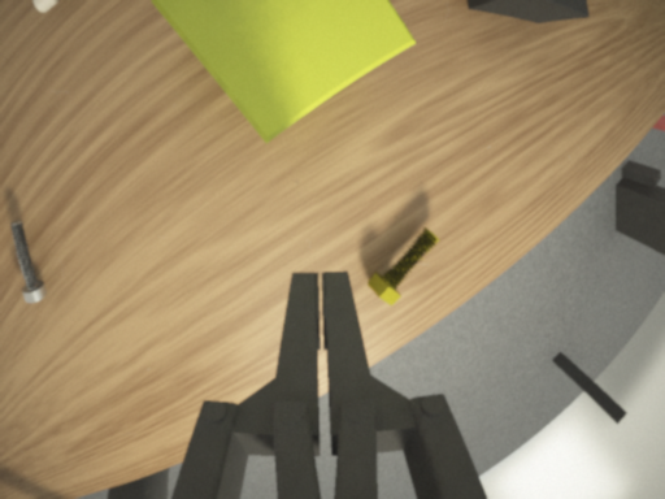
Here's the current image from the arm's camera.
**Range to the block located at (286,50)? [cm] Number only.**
7.5

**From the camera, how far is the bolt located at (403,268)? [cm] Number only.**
16.8

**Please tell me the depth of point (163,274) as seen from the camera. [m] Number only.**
0.147

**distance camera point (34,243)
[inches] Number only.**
4.7

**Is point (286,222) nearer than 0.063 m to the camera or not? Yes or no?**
no

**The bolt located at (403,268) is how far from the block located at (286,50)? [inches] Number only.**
4.9

